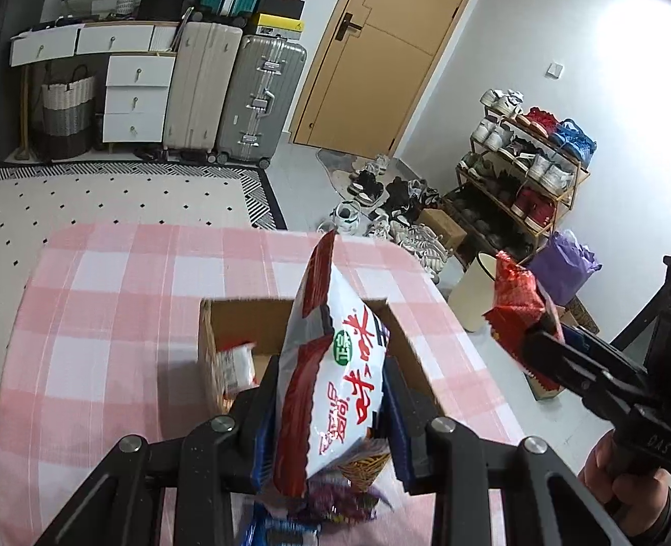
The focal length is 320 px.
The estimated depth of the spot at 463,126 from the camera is 8.5 ft.
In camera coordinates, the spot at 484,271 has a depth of 5.1 ft.
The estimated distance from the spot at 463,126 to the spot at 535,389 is 7.7 ft.
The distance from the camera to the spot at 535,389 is 5.1 ft.
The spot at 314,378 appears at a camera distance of 0.3 ft.
